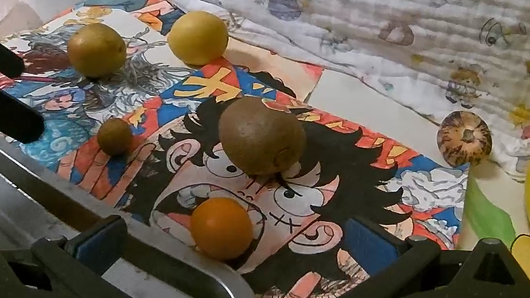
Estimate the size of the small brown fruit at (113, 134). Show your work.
Physical size ≈ 2.9 cm
Endpoints: (109, 118), (120, 156)
Size in pixels = √((120 − 109)² + (156 − 118)²) = 40 px
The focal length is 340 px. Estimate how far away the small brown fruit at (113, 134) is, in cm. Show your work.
Distance = focal length × physical size / size in pixels = 340 × 2.9 / 40 = 24.6 cm
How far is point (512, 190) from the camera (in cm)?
23.6
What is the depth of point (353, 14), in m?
0.318
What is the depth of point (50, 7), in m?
0.743
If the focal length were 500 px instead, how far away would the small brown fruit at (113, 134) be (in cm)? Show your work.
Distance = focal length × physical size / size in pixels = 500 × 2.9 / 40 = 36.2 cm
